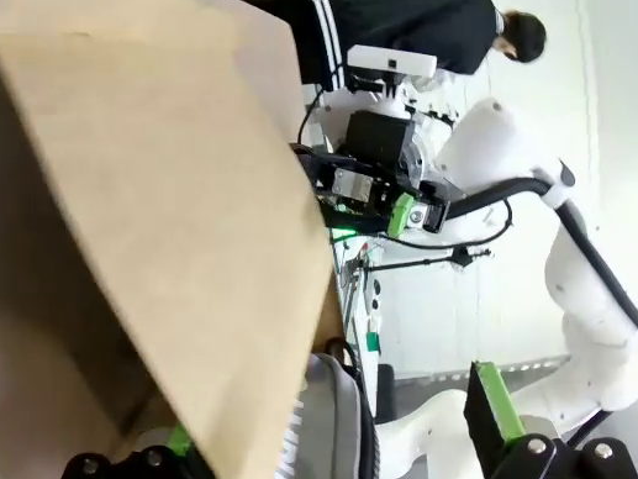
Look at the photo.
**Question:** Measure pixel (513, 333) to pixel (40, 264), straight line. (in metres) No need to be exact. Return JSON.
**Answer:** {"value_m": 3.96}

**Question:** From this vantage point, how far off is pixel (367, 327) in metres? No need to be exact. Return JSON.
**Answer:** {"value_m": 2.09}

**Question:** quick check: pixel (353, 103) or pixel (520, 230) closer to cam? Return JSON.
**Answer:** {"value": "pixel (353, 103)"}

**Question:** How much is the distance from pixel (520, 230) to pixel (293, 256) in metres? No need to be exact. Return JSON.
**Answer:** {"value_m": 3.36}

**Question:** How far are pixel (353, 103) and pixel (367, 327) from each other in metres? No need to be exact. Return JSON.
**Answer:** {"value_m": 1.78}

